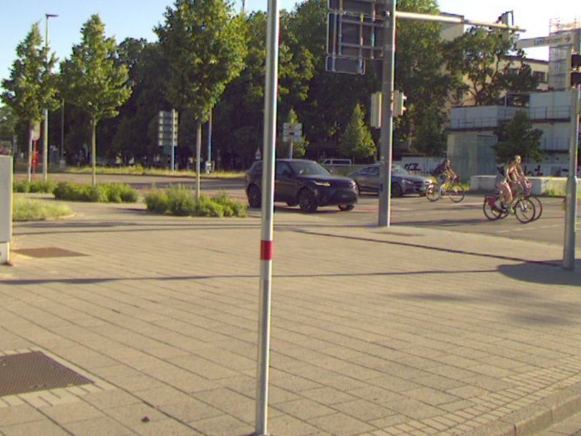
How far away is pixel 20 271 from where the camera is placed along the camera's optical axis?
30.7ft

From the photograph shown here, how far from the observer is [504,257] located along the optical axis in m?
13.6

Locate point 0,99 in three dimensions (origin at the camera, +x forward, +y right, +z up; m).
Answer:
(32.28, -11.81, 4.61)

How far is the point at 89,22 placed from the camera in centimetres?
2768

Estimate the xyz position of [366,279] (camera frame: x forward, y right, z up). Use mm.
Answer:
(10355, 917, -723)

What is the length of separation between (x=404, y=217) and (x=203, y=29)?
7.29 meters

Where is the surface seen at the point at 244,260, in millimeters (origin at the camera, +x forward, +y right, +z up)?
(11610, -674, -569)

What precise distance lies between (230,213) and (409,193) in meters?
15.7

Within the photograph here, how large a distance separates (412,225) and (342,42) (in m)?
4.58

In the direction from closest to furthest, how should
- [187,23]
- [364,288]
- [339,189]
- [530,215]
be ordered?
[364,288] < [187,23] < [530,215] < [339,189]

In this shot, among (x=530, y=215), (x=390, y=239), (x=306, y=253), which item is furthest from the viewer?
(x=530, y=215)

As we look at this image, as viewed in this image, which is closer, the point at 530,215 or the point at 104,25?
the point at 530,215

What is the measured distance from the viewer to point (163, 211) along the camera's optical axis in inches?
798

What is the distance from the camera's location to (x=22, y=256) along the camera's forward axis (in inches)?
430

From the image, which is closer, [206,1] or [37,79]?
[206,1]

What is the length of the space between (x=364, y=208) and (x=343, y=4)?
27.3 feet

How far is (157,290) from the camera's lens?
8430mm

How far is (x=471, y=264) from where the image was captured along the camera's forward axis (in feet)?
41.3

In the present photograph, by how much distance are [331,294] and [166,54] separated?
14636 mm

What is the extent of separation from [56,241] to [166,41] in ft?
33.4

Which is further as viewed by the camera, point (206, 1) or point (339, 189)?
point (339, 189)

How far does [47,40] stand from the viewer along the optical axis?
33.4 m

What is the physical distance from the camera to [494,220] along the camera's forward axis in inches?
872
